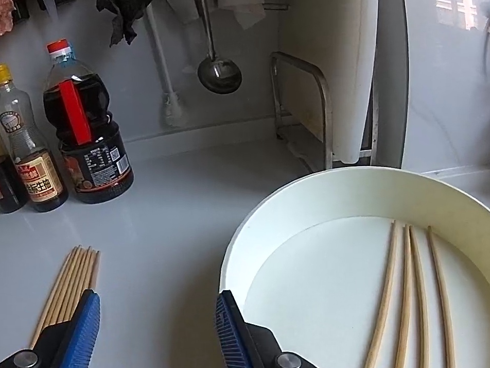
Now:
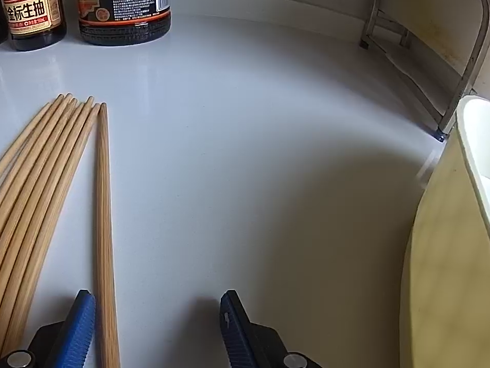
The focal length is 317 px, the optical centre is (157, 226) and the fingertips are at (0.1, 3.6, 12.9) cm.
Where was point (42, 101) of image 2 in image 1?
[66, 253]
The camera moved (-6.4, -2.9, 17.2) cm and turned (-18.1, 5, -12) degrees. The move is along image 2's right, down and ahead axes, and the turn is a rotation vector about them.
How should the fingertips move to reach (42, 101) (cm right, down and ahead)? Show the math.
Match in image 1: (66, 253)
Lens distortion: too large to triangulate
Depth ≈ 22.7 cm
Right of the camera ≈ -9.1 cm
Down from the camera ≈ -10.0 cm
From the fingertips = (right, down, depth) - fingertips = (-9.1, -10.0, 22.7) - (0.1, 3.6, 12.9) = (-9.2, -13.6, 9.8) cm
Between the fingers? no
